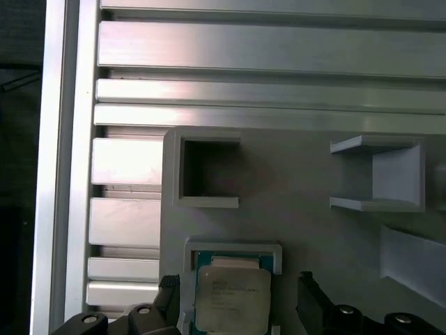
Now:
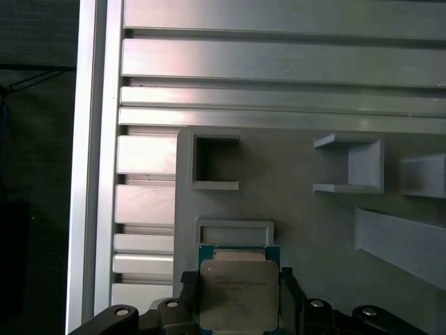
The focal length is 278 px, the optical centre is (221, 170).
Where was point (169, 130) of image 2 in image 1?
[155, 132]
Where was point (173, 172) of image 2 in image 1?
[159, 183]
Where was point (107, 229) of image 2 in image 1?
[80, 250]
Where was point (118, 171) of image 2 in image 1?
[93, 181]
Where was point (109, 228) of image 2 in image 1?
[82, 250]
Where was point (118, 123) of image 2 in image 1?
[94, 123]
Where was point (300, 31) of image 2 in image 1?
[313, 13]
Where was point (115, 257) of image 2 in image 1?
[89, 285]
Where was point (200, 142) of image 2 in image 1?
[191, 146]
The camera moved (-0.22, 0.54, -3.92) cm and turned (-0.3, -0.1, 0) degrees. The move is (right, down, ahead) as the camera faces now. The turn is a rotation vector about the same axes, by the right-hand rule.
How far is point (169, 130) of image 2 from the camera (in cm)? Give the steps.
Match in image 1: (155, 132)
Lens distortion: small
Corrected for the turn = (155, 132) rotated by (0.3, 0.1, 0) degrees = (155, 131)
Shift in x = 155 - 169 = -14 px
Pixels from centre = 155 - 221 = -66 px
Depth = (focal length × move right - pixels from centre × move ahead) / shift = (278 × (-0.22) - (-66) × (-3.92)) / (-14) = (-61.16 - 258.72) / (-14) = -319.88 / (-14) = 22.8 cm
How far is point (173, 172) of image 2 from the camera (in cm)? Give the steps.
Match in image 1: (159, 183)
Lens distortion: small
Corrected for the turn = (159, 183) rotated by (0.3, 0.1, 0) degrees = (160, 182)
Shift in x = 160 - 173 = -13 px
Pixels from centre = 160 - 221 = -61 px
Depth = (focal length × move right - pixels from centre × move ahead) / shift = (278 × (-0.22) - (-61) × (-3.92)) / (-13) = (-61.16 - 239.12) / (-13) = -300.28 / (-13) = 23.1 cm
